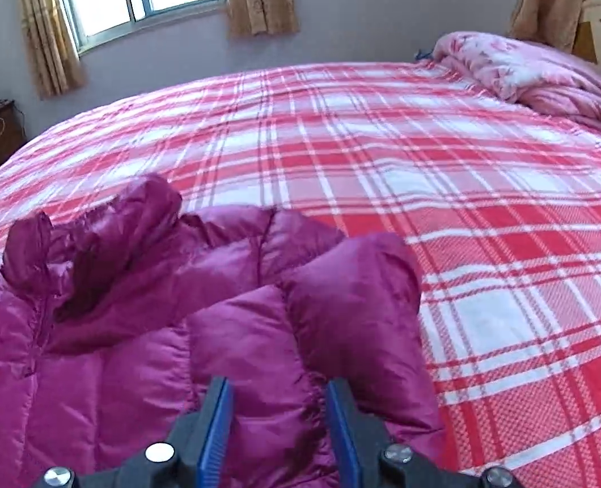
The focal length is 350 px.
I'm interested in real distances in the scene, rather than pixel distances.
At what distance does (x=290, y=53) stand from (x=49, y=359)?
74.38 inches

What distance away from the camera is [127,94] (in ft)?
5.72

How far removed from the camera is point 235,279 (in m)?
0.18

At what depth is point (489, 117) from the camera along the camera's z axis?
0.50 metres

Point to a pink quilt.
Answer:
[545, 77]

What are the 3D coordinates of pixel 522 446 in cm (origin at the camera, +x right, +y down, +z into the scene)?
(10.8, 8.8, 11.8)

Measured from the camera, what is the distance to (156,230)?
0.21 meters

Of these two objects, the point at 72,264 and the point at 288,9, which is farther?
the point at 288,9

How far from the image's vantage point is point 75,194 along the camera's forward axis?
394mm

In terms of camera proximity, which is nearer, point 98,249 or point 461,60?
point 98,249

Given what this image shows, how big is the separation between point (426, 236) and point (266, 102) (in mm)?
479

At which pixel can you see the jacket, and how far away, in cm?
[68,366], 14.9 cm

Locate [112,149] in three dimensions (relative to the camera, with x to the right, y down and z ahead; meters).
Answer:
(-0.316, -0.174, 0.523)

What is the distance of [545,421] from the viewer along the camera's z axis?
12.5 centimetres

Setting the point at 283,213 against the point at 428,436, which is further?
the point at 283,213

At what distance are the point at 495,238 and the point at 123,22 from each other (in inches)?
87.34

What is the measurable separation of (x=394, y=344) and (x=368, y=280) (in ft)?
0.10

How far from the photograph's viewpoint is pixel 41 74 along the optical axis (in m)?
1.47

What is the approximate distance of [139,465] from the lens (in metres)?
0.06
